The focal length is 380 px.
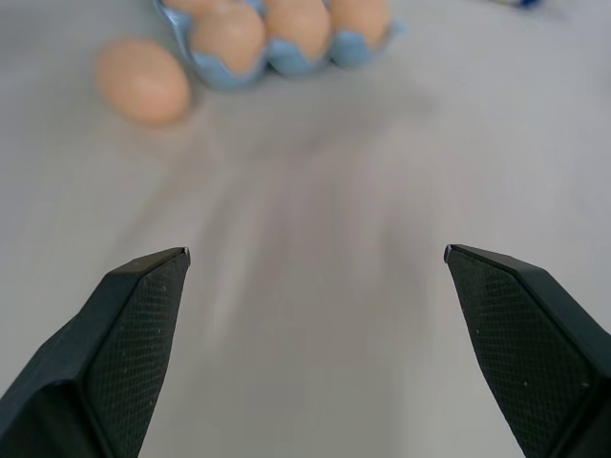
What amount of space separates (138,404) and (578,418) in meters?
0.07

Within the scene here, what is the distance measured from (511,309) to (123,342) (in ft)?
0.24

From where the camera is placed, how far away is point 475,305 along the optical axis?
0.09 meters

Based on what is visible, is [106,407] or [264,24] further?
[264,24]

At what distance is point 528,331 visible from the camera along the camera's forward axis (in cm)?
6.9

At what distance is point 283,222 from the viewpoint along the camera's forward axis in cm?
19.6

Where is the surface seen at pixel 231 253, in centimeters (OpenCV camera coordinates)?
(-3.3, 1.2, 18.2)

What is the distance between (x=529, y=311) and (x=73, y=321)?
81 mm

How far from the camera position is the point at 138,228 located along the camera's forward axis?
0.18 meters

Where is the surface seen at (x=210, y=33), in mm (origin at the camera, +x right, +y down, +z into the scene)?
(-48, -106, 203)

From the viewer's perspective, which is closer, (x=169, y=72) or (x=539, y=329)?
(x=539, y=329)

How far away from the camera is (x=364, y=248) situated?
0.19 metres

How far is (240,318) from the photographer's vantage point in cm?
16.1

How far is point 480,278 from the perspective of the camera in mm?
87

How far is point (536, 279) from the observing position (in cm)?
7.3

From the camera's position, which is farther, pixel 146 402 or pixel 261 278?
pixel 261 278

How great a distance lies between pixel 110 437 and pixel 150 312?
23 mm

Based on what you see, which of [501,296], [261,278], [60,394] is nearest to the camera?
[60,394]

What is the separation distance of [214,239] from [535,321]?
0.15 m

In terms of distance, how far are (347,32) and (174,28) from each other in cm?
10.5

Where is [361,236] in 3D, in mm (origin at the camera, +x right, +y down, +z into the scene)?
(32, 4, 195)

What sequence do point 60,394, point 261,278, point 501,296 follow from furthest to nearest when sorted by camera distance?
point 261,278 > point 501,296 > point 60,394

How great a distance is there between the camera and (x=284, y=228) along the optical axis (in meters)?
0.19
